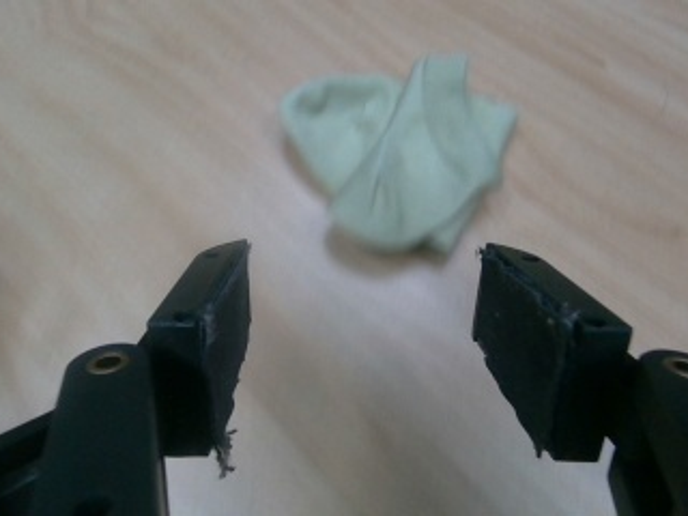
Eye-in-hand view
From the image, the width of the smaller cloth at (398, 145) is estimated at 3.5 inches.
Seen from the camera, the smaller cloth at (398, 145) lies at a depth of 7.9 inches.
